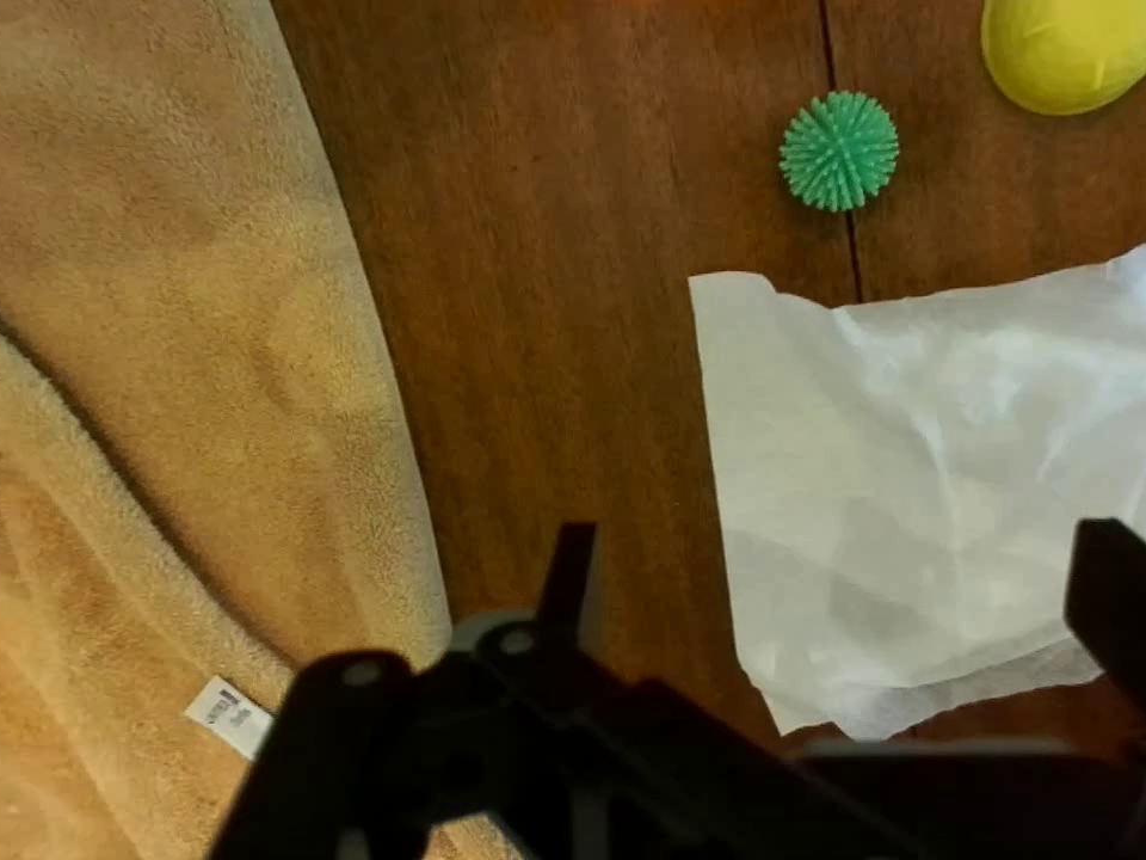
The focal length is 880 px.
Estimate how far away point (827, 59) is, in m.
0.309
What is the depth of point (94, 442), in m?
0.372
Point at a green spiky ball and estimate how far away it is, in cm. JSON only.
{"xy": [842, 135], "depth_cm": 29.1}
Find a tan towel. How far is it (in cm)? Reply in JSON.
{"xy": [168, 529], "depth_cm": 38.6}
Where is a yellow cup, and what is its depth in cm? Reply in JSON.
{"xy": [1070, 49], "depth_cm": 27.0}
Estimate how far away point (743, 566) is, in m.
0.369
